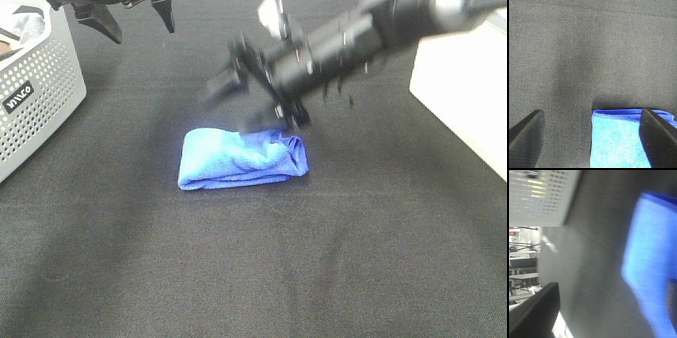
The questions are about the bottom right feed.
How much should the claw move across and up or down to aim at the basket at [537, 194] in metres?
Answer:
0.135 m left, 0.047 m up
How far is the basket at [537, 194] beyond where the jaws currently end, along the gripper axis in metres?
Answer:
0.255 m
